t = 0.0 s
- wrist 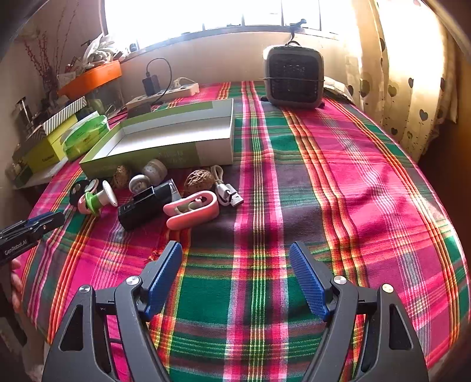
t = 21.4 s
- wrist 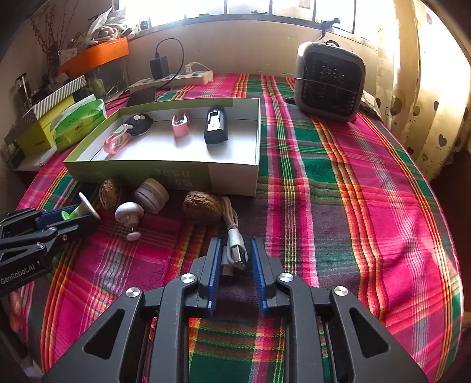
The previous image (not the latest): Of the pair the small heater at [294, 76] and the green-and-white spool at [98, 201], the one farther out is the small heater.
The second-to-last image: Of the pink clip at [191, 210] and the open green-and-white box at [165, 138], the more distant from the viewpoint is the open green-and-white box.
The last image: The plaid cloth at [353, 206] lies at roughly 15 cm from the camera.
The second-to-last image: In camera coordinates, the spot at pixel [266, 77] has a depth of 29 cm.
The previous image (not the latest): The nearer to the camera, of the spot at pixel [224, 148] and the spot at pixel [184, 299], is the spot at pixel [184, 299].
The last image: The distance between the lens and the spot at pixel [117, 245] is 13 cm.
